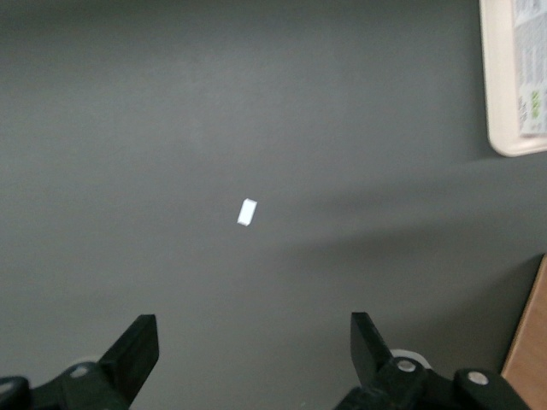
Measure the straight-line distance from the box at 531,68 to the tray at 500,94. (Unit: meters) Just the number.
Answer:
0.047
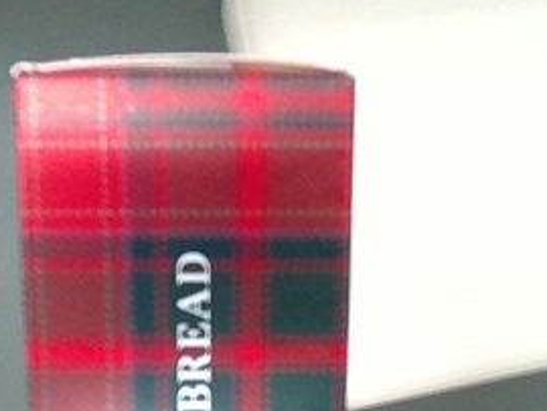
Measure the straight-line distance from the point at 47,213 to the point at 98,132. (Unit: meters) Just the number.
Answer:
0.012
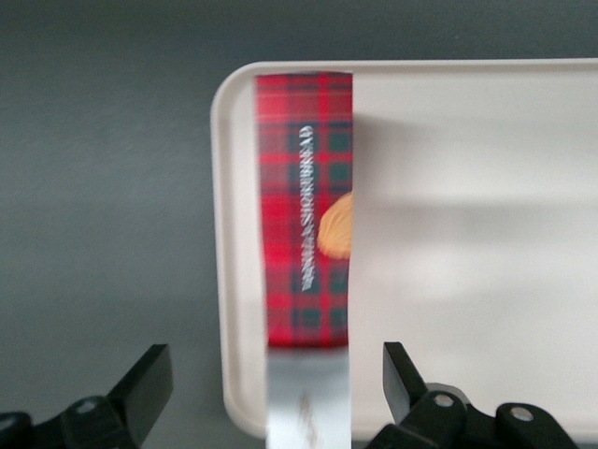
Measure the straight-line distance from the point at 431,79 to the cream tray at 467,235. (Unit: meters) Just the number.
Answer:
0.111
